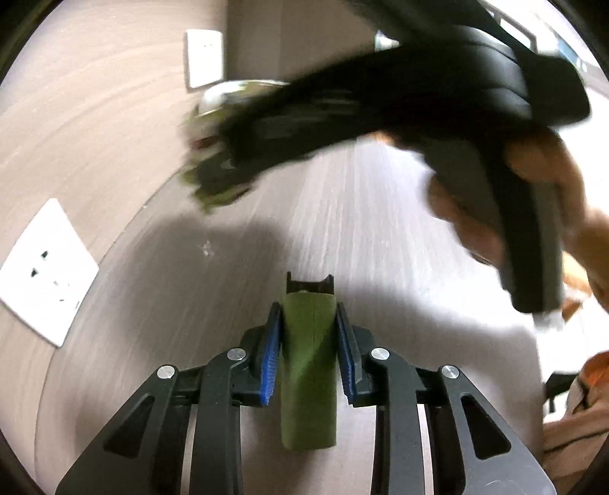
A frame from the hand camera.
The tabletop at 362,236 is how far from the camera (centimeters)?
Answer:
It's about 21.0 centimeters away.
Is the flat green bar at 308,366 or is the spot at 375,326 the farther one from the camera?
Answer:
The spot at 375,326 sits farther back.
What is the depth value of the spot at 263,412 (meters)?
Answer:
I'd estimate 0.110 meters.
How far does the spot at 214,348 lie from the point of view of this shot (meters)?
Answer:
0.132 meters, roughly.
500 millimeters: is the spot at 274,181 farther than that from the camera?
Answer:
no
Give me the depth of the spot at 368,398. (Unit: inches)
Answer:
2.6 inches, roughly.
